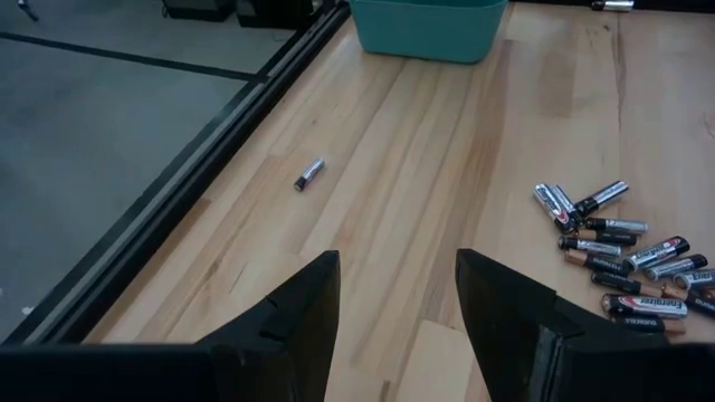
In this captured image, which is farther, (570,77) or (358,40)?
(358,40)

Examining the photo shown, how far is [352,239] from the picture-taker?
0.33 meters

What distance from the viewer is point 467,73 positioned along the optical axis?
1.507 ft

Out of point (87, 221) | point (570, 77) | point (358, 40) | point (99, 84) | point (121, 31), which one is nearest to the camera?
point (570, 77)

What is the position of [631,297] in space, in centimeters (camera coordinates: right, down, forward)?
(19.7, 6.8, 25.9)

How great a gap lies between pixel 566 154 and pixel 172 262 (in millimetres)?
394

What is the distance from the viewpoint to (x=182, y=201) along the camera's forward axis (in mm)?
358

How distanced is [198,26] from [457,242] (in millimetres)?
2776

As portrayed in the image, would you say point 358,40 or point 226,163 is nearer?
point 226,163

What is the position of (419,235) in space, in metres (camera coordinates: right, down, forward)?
(0.053, 0.027, 0.321)

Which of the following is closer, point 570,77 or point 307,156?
point 307,156

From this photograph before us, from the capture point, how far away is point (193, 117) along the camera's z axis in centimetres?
182.9

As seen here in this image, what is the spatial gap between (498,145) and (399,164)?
4.18 inches

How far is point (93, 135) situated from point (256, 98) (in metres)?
1.88

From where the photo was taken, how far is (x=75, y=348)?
3.6 centimetres

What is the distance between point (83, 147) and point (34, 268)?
0.68m

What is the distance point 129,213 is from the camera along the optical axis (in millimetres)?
1475

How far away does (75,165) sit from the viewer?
1.70 metres

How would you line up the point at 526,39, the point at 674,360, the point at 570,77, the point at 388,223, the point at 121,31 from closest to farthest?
the point at 674,360 < the point at 388,223 < the point at 570,77 < the point at 526,39 < the point at 121,31

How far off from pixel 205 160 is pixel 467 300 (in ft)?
1.17

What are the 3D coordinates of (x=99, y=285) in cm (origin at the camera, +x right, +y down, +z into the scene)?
(-22.0, 6.9, 30.3)

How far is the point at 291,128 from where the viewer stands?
1.404ft

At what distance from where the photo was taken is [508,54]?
0.48 meters
